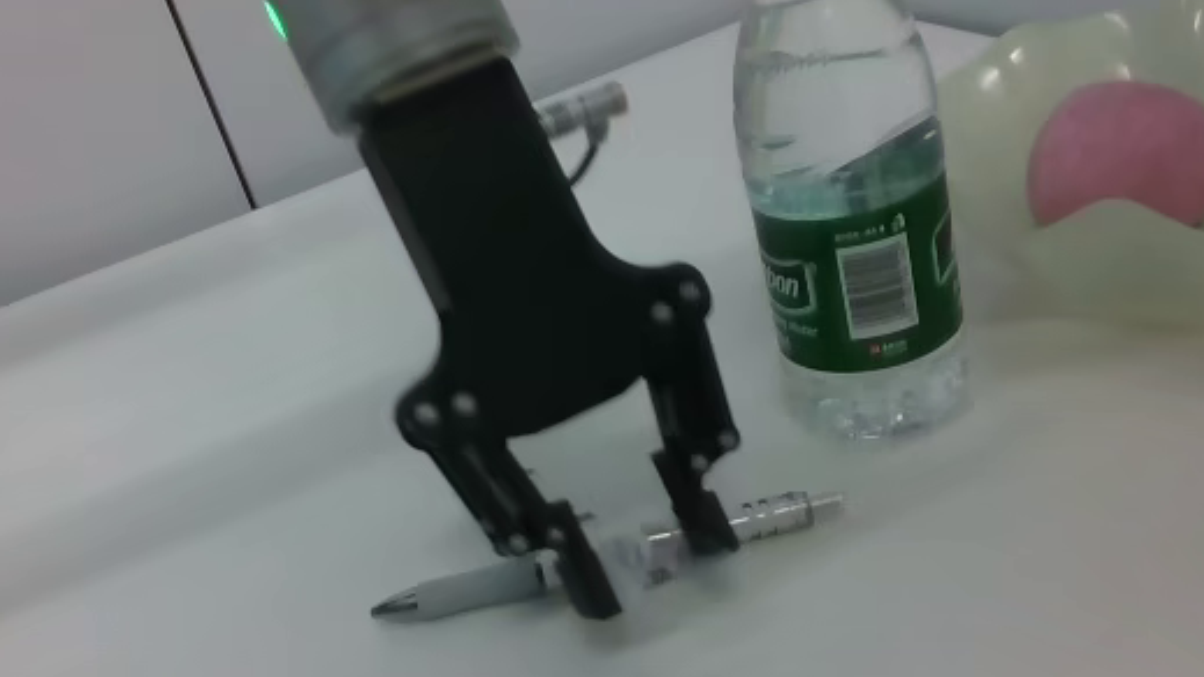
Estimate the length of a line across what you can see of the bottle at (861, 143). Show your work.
Actual size ≈ 5.8 cm
Edges: (740, 159), (940, 133)
Apparent size = √((940 − 740)² + (159 − 133)²) = 202 px
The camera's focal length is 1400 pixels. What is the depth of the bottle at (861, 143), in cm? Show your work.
Distance from the camera = focal length × actual size ÷ apparent size = 1400 × 5.8 ÷ 202 = 40.2 cm
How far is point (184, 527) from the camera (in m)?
0.526
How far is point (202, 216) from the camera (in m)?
0.852
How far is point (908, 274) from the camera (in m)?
0.419
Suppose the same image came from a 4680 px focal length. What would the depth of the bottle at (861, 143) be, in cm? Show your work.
Distance from the camera = focal length × actual size ÷ apparent size = 4680 × 5.8 ÷ 202 = 134.4 cm
